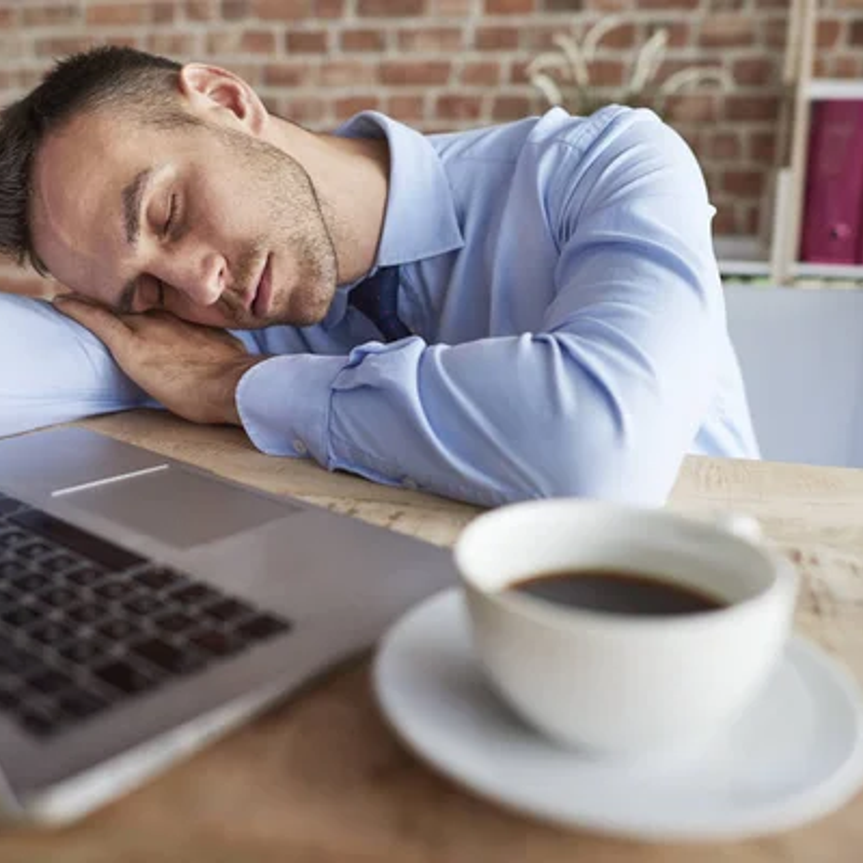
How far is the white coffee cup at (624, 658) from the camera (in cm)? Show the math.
Edges: (463, 592), (797, 592)
Actual span ≈ 12.5 cm
Span in the image = 797 - 463 = 334 px
Focal length ≈ 1000 px
Depth = focal length * actual span / span in the image = 1000 * 12.5 / 334 = 37.4 cm
